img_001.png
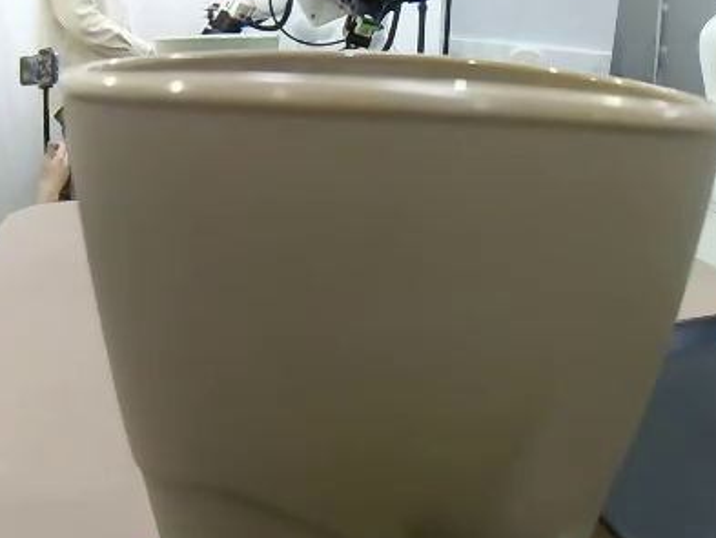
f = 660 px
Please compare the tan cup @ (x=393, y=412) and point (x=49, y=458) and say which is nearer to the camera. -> tan cup @ (x=393, y=412)
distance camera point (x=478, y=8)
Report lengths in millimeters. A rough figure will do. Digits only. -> 2051
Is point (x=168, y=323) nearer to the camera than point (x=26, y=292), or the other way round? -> point (x=168, y=323)
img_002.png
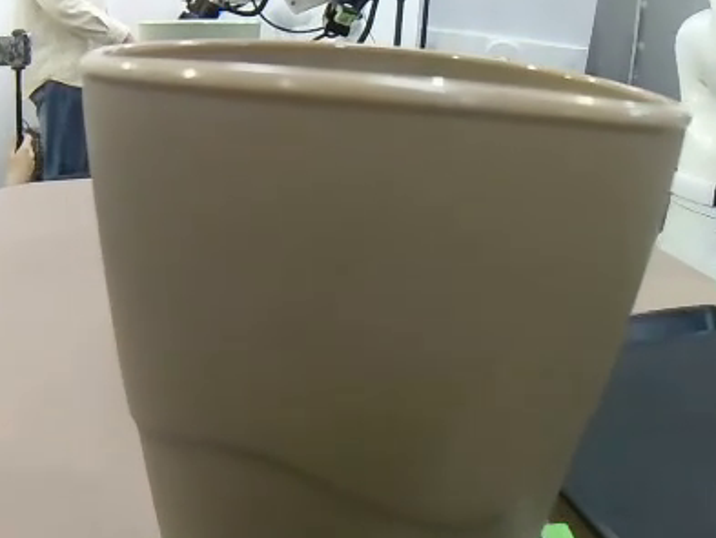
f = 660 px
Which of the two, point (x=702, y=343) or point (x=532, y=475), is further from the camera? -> point (x=702, y=343)
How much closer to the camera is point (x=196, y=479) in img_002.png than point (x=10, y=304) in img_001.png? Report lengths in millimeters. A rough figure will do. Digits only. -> 311
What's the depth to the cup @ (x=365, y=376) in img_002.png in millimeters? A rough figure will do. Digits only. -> 61
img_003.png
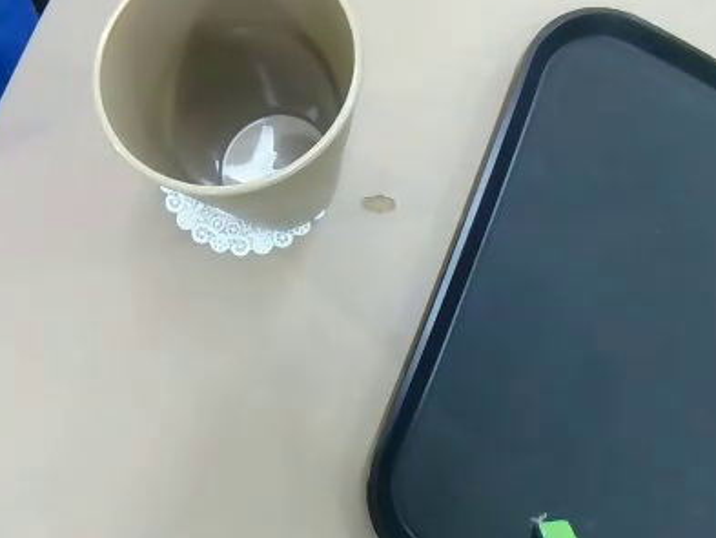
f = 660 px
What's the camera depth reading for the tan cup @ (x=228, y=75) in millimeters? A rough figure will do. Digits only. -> 291
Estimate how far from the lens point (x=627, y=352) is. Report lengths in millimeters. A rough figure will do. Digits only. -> 346
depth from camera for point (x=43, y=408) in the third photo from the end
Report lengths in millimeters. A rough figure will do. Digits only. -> 276
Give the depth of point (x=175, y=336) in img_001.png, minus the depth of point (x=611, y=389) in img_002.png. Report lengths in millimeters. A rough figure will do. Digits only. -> -243
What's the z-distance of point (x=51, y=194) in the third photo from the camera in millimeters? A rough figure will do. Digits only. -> 351
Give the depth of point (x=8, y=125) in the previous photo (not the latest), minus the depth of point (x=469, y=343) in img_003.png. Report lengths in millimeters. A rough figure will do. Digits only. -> 1908
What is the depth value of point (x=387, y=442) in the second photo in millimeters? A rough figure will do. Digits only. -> 65
